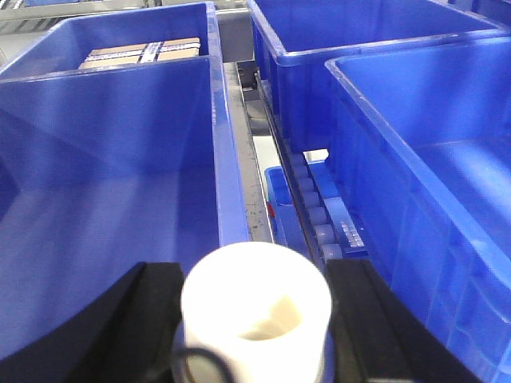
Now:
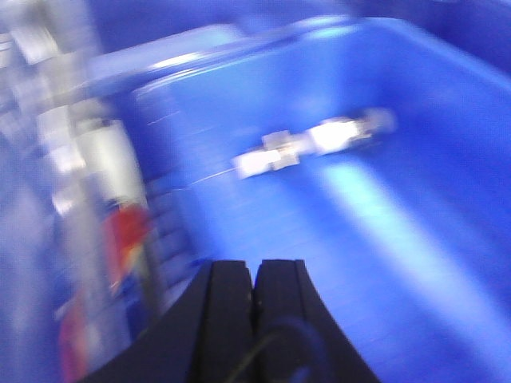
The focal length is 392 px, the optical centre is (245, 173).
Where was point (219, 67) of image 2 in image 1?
[378, 45]
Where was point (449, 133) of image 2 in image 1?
out of view
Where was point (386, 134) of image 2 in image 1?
out of view
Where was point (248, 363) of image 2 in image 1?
on the gripper
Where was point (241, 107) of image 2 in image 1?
[389, 82]
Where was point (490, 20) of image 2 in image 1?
out of view
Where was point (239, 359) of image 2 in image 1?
on the gripper
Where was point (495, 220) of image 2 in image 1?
out of view
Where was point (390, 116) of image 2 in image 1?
out of view
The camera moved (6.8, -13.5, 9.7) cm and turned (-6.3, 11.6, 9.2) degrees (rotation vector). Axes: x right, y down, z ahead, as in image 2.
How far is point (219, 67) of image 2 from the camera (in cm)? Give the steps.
Same point in image 1: (378, 45)
Lens distortion: small
With the camera's turn undone = (378, 45) rotated by (6.3, -11.6, -9.2) degrees = (273, -12)
Shift in y = -12 - 67 = -79 px
Pixels from centre = -12 - 173 = -185 px
Depth = (focal length * move down - pixels from centre * move ahead) / shift = (392 * (-13.5) - (-185) * 9.7) / (-79) = (-5292 - (-1794.5)) / (-79) = -3497.5 / (-79) = 44.3 cm
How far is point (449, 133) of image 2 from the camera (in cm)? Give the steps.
Same point in image 1: out of view, so can't triangulate
Depth: about 46.1 cm
